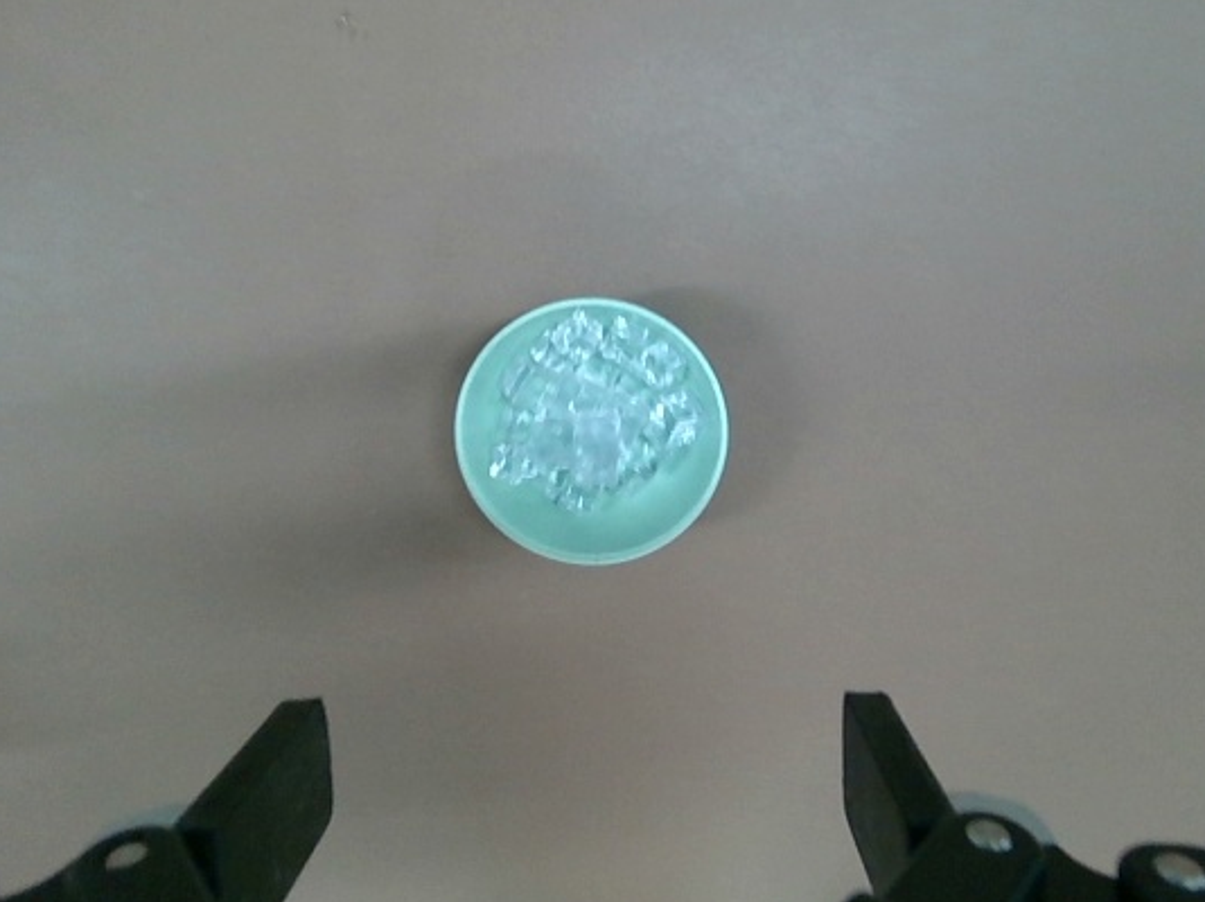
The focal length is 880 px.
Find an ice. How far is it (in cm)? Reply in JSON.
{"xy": [590, 413], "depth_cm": 45.5}
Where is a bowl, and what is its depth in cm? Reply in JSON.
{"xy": [696, 506], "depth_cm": 43.8}
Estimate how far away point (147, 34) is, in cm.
44.4
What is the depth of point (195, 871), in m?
0.103
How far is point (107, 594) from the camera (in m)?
0.503
